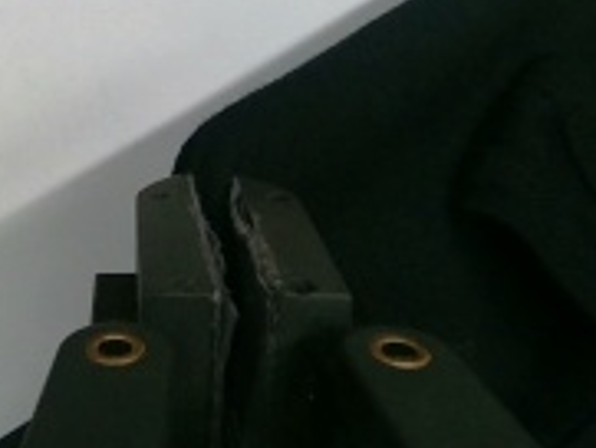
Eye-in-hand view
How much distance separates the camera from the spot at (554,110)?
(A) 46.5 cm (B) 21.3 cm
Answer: B
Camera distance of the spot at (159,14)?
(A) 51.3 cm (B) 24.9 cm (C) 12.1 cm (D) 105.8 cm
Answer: B
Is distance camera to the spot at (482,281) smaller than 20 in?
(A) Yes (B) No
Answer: A
